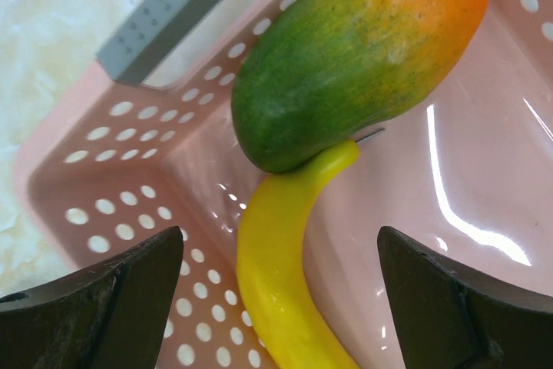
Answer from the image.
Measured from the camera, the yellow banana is 162 millimetres away.
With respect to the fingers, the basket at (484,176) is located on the right.
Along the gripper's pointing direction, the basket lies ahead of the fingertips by 32 millimetres.
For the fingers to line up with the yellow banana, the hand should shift 8 millimetres right.
